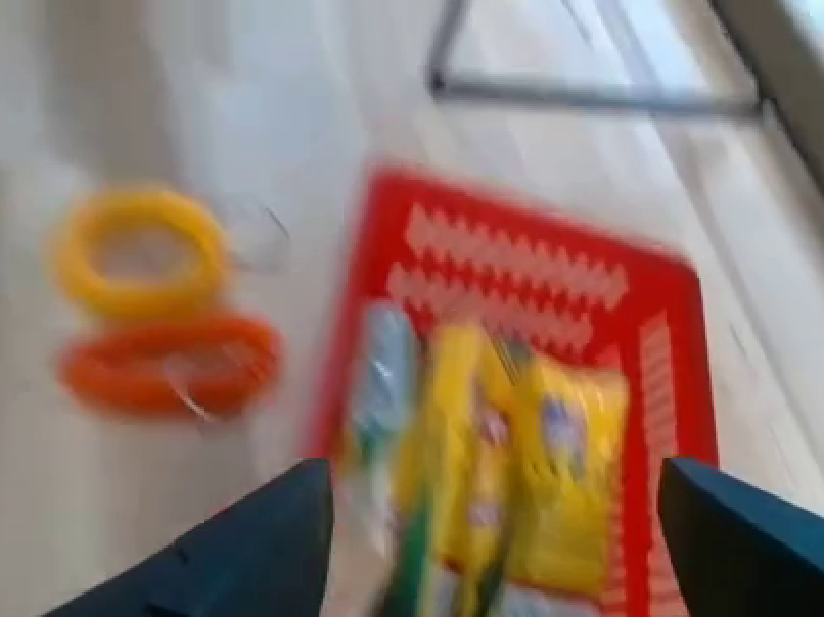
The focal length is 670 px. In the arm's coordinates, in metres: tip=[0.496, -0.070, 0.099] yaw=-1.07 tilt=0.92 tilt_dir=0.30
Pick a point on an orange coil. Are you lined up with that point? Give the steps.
Orange coil: pixel (117, 374)
Spot straight below the gripper: (424, 571)
Error right in the picture ≈ -0.089 m
Error up in the picture ≈ 0.059 m
Picture right, in the arm's axes = (cos(yaw), sin(yaw)) = (cos(-1.07), sin(-1.07)) = (0.480, -0.877)
Picture up, in the arm's axes = (-sin(yaw), cos(yaw)) = (0.877, 0.480)
Move = error right × picture right + error up × picture up = -0.089 × (0.480, -0.877) + 0.059 × (0.877, 0.480) = (0.009, 0.106) m
New position = tip + move = (0.496, -0.070) + (0.009, 0.106) = (0.505, 0.036) m
Length of the move = √(0.009² + 0.106²) = 0.106 m
Lined up (within 0.02 m)? 0.106 ≥ 0.02, so no
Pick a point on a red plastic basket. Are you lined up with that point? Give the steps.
Red plastic basket: pixel (459, 254)
Spot straight below the gripper: (424, 571)
Error right in the picture ≈ 0.011 m
Error up in the picture ≈ 0.107 m
Picture right, in the arm's axes = (cos(yaw), sin(yaw)) = (cos(-1.07), sin(-1.07)) = (0.480, -0.877)
Picture up, in the arm's axes = (-sin(yaw), cos(yaw)) = (0.877, 0.480)
Move = error right × picture right + error up × picture up = 0.011 × (0.480, -0.877) + 0.107 × (0.877, 0.480) = (0.099, 0.042) m
New position = tip + move = (0.496, -0.070) + (0.099, 0.042) = (0.595, -0.028) m
Length of the move = √(0.099² + 0.042²) = 0.108 m
Lined up (within 0.02 m)? 0.108 ≥ 0.02, so no
